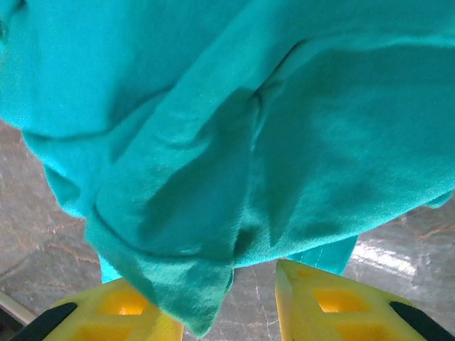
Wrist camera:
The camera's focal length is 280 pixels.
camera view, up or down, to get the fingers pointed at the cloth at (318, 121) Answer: up
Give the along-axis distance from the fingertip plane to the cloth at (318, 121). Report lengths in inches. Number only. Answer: 0.7
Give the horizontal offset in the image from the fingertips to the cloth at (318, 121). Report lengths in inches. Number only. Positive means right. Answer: 1.1
